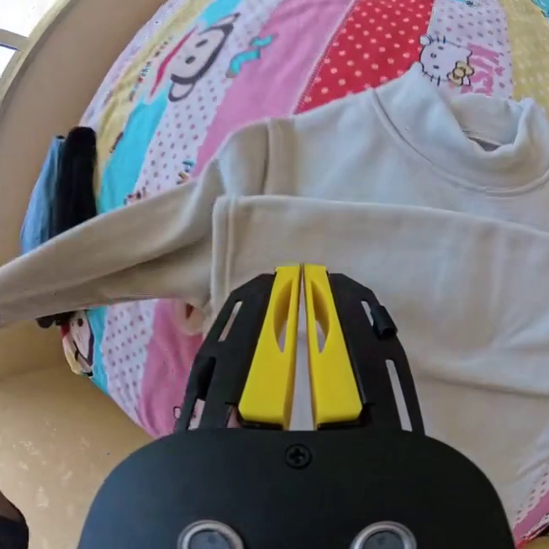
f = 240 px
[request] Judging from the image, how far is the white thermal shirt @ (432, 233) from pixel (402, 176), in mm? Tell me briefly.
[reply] My estimate is 41 millimeters.
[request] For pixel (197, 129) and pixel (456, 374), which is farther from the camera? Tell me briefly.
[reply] pixel (197, 129)
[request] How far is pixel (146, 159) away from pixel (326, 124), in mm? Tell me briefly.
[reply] Looks like 215 millimeters.
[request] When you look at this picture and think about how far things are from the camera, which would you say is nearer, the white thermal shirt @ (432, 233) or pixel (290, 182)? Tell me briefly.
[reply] The white thermal shirt @ (432, 233) is nearer.
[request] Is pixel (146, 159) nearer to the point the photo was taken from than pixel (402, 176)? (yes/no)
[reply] no
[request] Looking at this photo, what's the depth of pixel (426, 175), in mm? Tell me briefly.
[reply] Pixel (426, 175) sits about 120 millimeters away.
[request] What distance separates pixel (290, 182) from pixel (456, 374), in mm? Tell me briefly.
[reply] Just about 173 millimeters.
